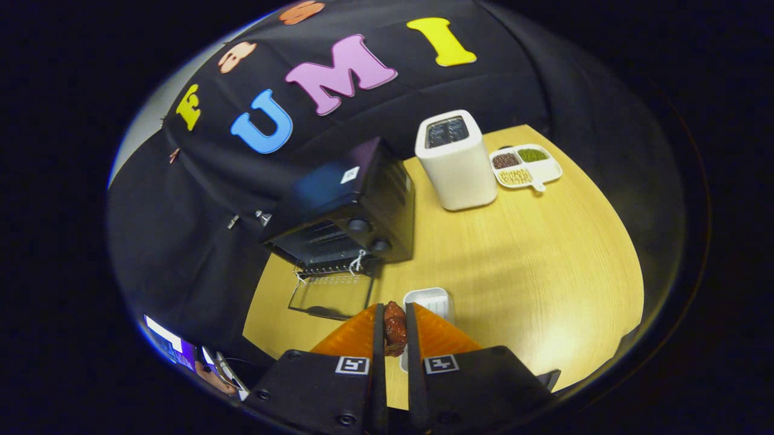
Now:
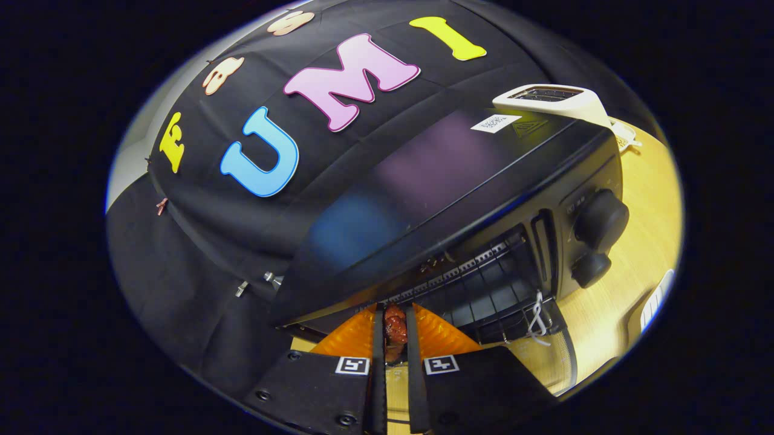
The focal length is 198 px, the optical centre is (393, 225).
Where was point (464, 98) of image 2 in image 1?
[430, 101]
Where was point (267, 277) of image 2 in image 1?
[257, 214]
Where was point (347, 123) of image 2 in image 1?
[331, 110]
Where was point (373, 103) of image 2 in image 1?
[353, 97]
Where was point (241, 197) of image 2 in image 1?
[245, 151]
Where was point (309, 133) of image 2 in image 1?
[302, 113]
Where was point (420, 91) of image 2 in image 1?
[396, 90]
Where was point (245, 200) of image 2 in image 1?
[247, 154]
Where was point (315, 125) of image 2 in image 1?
[307, 108]
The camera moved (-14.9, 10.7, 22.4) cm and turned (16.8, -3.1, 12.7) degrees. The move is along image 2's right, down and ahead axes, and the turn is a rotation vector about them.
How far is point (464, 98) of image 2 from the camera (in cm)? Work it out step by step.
In image 1: (430, 101)
Lens distortion: too large to triangulate
Estimated depth ≈ 46.7 cm
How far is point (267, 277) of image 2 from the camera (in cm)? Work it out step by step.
In image 1: (257, 214)
Lens distortion: too large to triangulate
Estimated depth ≈ 46.0 cm
